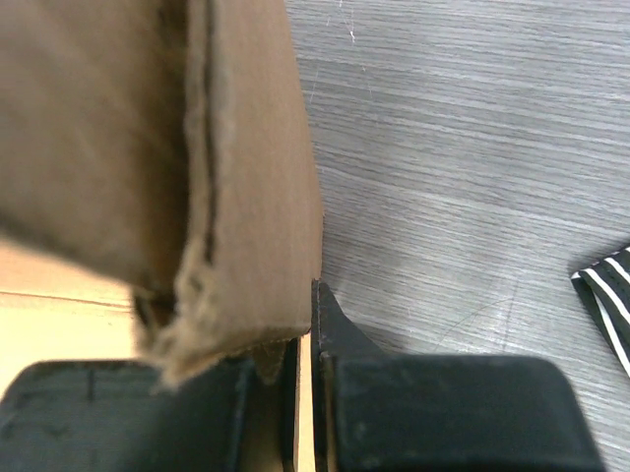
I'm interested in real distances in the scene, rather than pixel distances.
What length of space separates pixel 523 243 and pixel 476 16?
111 mm

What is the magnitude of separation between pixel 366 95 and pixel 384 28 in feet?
0.11

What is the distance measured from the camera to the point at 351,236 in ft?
0.67

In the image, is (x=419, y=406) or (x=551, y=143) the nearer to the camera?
(x=419, y=406)

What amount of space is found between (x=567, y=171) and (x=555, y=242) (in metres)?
0.03

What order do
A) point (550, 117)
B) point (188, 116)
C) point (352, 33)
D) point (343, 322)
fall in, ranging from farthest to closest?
1. point (352, 33)
2. point (550, 117)
3. point (343, 322)
4. point (188, 116)

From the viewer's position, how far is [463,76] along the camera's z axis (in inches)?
7.31

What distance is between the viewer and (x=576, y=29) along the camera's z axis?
0.567ft

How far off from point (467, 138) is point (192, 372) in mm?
185

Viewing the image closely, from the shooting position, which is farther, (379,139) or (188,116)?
(379,139)

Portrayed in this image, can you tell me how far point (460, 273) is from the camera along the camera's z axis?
0.19m

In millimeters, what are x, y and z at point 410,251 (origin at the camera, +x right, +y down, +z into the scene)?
(51, 5, 196)

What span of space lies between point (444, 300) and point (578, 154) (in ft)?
0.30

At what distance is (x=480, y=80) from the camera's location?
18.4cm

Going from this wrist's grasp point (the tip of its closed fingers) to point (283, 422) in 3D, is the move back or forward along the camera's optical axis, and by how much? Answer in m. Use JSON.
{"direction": "back", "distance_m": 0.066}

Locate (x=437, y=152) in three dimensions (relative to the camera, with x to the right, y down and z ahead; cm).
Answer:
(6.3, -4.3, 19.0)

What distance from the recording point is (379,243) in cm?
19.9

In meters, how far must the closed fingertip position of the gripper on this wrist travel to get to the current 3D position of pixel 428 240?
0.08

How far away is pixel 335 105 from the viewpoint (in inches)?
7.94

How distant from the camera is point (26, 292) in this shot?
22.0 centimetres

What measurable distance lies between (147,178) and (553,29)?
0.649 ft

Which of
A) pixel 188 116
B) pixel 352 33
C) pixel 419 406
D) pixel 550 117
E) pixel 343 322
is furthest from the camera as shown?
pixel 352 33

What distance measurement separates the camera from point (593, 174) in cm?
17.4

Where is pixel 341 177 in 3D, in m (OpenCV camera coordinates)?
(0.016, -0.033, 0.202)

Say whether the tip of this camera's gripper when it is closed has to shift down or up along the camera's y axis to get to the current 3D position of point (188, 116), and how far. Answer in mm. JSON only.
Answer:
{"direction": "up", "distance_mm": 39}

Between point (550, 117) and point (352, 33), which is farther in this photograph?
point (352, 33)

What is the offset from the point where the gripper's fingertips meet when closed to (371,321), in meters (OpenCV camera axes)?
(0.035, 0.024, 0.053)
